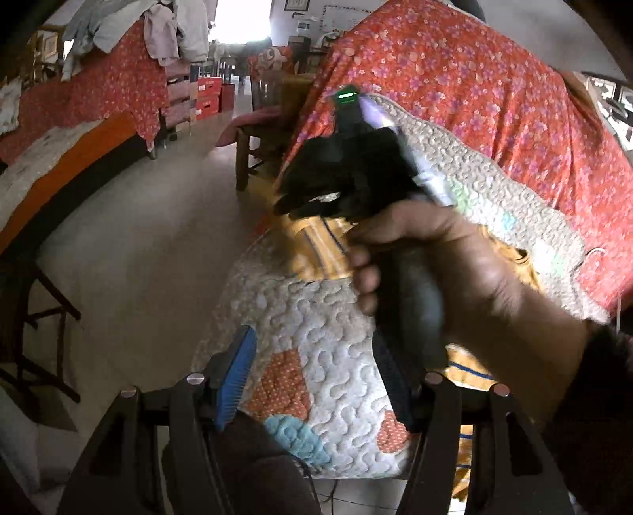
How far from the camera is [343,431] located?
0.671 ft

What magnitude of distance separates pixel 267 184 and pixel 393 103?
763 millimetres

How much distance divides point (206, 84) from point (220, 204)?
4.271 feet

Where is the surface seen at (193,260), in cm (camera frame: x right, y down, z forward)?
(-42.1, -2.1, 77.5)

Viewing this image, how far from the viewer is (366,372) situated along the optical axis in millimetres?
224

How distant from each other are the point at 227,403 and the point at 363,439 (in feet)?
0.652

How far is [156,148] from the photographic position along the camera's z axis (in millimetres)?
1072

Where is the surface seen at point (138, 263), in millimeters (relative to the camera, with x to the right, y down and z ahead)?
(-644, -9, 722)

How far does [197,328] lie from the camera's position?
25.14 inches

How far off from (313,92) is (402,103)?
0.647ft

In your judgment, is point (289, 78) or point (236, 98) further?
point (236, 98)

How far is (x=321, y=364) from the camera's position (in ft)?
0.753

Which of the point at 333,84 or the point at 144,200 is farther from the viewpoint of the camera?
the point at 144,200

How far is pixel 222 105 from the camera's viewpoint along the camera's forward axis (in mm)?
1683

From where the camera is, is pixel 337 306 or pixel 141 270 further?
pixel 141 270

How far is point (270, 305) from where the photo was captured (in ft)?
0.880

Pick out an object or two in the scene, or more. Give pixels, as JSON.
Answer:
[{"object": "red floral sheet", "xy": [494, 99]}]

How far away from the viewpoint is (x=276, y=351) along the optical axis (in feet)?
0.782
